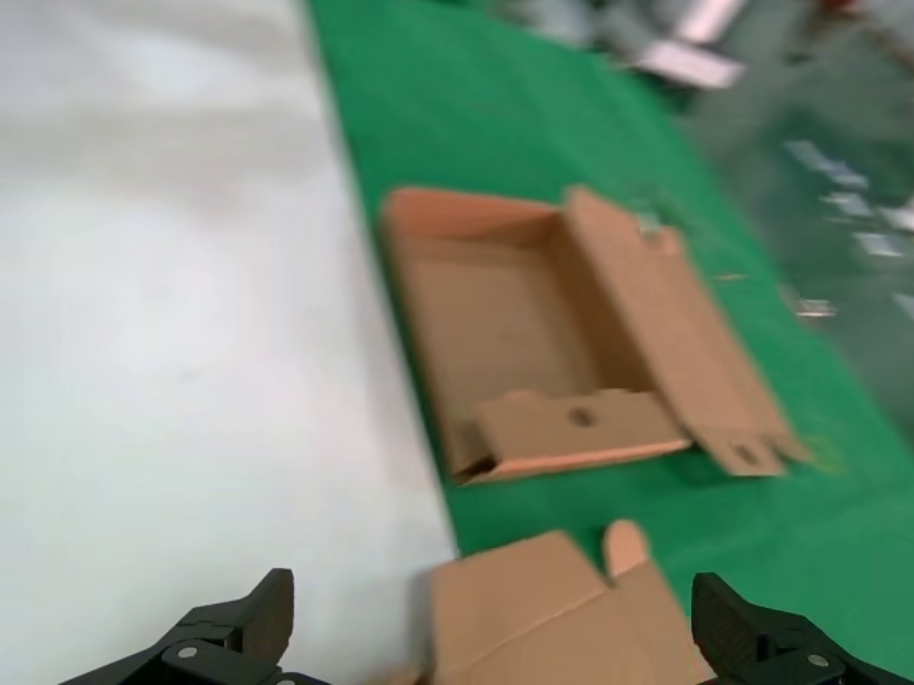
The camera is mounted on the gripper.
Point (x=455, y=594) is 3.4 centimetres above the table.
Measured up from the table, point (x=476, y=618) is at 3.3 centimetres.
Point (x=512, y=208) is 3.8 centimetres above the table.
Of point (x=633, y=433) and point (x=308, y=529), point (x=308, y=529) is lower.
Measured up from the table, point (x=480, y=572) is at 2.6 centimetres.
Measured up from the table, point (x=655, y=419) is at 3.9 centimetres.
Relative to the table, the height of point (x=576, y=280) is 1.8 centimetres.
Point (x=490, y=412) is 4.2 centimetres above the table.
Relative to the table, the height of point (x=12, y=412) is 0.0 centimetres.
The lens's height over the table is 31.8 centimetres.
